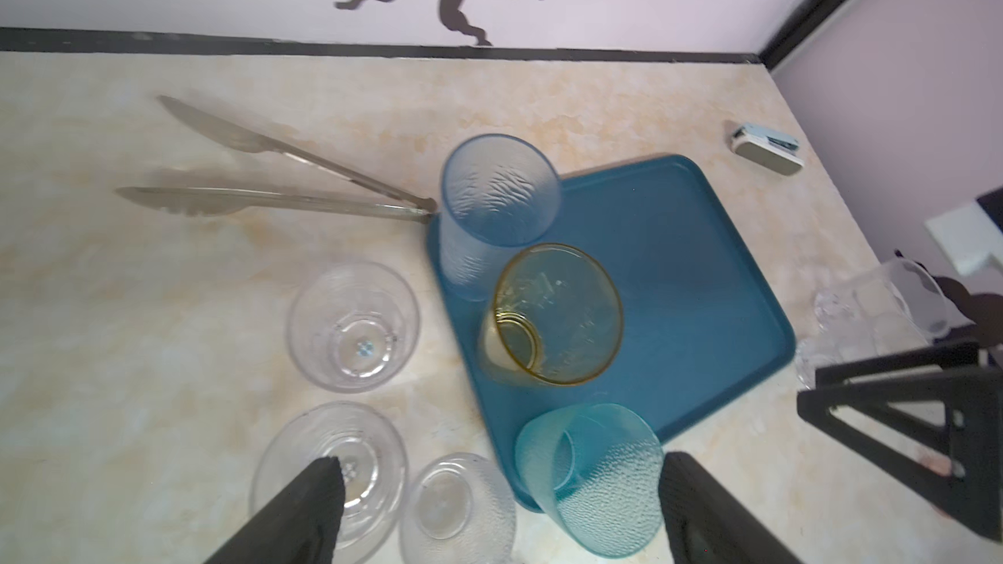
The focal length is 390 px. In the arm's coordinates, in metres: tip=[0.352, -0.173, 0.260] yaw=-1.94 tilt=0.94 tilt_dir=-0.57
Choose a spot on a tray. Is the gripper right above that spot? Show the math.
Tray: pixel (708, 336)
Where the gripper would land: (417, 463)
Offset right in the picture: about 0.308 m
Offset up in the picture: about 0.117 m
Picture right, in the arm's axes = (cos(yaw), sin(yaw)) = (cos(-1.94), sin(-1.94)) = (-0.361, -0.933)
Picture up, in the arm's axes = (-sin(yaw), cos(yaw)) = (0.933, -0.361)
Move = offset right * picture right + offset up * picture up = 0.308 * (-0.361, -0.933) + 0.117 * (0.933, -0.361) = (-0.002, -0.330) m
Target = tip + move = (0.352, -0.173) + (-0.002, -0.330) = (0.350, -0.503) m
Distance to move = sqrt((-0.002)^2 + (-0.330)^2) = 0.330 m
Lined up (within 0.02 m)? 0.330 >= 0.02, so no
